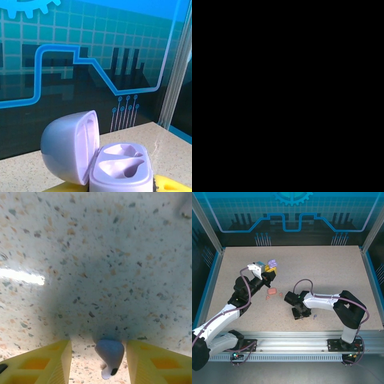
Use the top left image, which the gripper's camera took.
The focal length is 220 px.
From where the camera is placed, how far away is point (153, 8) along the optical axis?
691 millimetres

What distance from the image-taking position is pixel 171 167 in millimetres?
621

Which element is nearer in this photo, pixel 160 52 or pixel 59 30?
pixel 59 30

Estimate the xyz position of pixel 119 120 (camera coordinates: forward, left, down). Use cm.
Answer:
(78.9, -8.6, 8.9)

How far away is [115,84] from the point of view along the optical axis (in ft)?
2.36

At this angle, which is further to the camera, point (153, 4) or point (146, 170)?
point (153, 4)

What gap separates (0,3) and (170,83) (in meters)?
0.64

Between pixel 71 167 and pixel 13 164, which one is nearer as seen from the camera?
pixel 71 167

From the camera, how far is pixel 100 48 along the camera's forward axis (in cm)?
63.9

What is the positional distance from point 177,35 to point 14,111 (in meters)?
0.61

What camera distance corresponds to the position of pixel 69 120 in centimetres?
7.5

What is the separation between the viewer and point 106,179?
0.06 meters

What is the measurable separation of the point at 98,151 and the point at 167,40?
0.77m

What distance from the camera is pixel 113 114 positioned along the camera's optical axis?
2.487 ft

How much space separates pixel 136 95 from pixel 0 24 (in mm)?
483

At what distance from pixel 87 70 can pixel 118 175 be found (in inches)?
22.66

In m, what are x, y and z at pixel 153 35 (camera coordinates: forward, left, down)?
(0.731, -0.191, -0.203)

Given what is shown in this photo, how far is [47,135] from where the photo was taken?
71 mm

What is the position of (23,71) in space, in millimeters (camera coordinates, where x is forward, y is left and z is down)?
(543, 169, -56)

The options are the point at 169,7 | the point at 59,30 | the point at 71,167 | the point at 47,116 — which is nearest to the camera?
the point at 71,167

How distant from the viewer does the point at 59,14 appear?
1.784ft

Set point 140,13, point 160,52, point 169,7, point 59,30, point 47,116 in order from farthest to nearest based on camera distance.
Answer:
point 160,52
point 169,7
point 140,13
point 47,116
point 59,30

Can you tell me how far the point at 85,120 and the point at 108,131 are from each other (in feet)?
2.32
